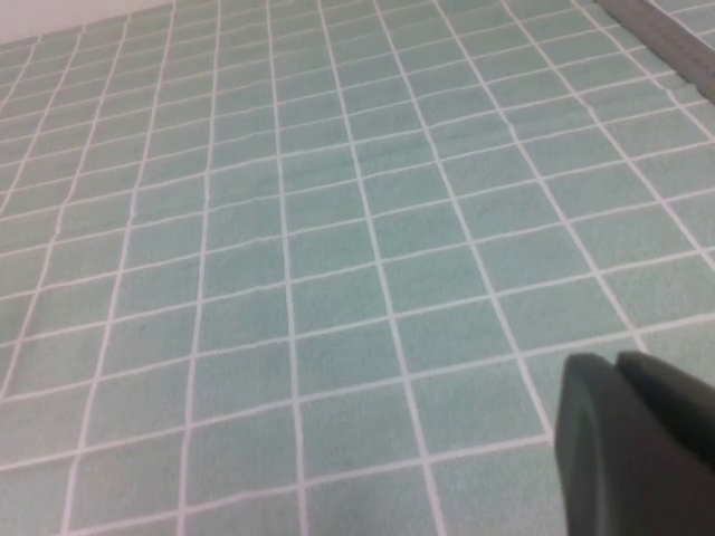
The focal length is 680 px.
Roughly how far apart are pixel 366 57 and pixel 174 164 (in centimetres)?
17.6

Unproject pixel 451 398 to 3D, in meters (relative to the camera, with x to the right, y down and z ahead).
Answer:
(0.040, 0.048, 0.280)

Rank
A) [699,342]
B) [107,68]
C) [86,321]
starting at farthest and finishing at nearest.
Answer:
[107,68], [86,321], [699,342]

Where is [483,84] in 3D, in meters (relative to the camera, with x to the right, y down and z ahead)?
(0.088, -0.136, 0.468)

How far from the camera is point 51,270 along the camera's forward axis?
1.309ft

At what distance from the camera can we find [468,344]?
11.81 inches

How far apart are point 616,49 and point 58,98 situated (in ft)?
1.472

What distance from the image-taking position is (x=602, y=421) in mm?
88

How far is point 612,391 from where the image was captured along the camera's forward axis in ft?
0.319

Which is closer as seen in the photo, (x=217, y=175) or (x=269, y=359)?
(x=269, y=359)

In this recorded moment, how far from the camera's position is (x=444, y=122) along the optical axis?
440 mm

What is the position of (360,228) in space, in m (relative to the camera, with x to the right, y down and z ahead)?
(0.003, -0.030, 0.373)

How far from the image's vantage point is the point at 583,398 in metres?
0.097

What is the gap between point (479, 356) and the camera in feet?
0.963

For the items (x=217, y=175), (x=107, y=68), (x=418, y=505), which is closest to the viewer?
(x=418, y=505)

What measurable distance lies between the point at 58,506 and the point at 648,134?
0.357 metres

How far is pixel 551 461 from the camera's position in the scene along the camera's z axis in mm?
252

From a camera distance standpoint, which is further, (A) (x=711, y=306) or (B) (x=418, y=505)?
(A) (x=711, y=306)

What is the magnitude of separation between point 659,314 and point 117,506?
23.9 centimetres

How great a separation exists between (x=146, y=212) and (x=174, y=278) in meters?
0.075

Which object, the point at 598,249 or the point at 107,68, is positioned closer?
the point at 598,249

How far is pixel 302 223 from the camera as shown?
38.6cm

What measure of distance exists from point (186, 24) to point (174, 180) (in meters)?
0.287
